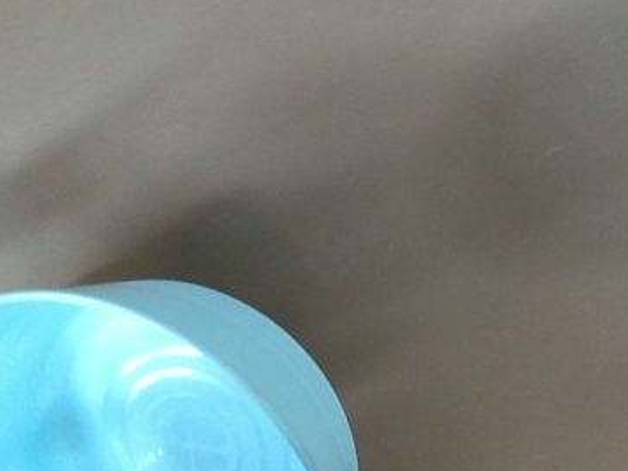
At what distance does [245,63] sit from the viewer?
33.5cm

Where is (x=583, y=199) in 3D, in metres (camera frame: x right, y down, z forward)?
(0.129, -0.017, 0.311)

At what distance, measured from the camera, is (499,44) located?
0.300 metres

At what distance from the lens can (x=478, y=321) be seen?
0.346 m

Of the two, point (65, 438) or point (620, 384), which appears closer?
point (65, 438)

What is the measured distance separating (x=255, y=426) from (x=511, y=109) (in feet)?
0.643

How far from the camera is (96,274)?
0.397 m

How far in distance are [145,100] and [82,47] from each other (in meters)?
0.039

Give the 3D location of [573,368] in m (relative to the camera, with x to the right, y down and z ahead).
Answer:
(0.137, 0.070, 0.341)

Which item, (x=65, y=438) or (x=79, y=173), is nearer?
(x=65, y=438)

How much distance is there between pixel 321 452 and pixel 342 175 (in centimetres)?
20.9

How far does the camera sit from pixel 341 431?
0.532 ft

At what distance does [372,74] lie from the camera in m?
0.320

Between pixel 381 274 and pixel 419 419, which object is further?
pixel 419 419

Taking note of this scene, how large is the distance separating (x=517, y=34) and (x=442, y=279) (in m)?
0.124

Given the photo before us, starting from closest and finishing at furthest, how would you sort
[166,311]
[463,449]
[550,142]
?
[166,311] < [550,142] < [463,449]

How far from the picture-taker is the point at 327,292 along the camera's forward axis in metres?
0.362

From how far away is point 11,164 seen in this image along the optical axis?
389 mm

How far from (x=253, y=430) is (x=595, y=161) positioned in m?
0.208

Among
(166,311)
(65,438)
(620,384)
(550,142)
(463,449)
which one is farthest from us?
(463,449)

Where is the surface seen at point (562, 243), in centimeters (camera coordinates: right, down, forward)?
(12.2, 0.4, 32.0)

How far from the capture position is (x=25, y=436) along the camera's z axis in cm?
18.5

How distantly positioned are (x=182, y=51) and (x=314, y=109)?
7.0 centimetres
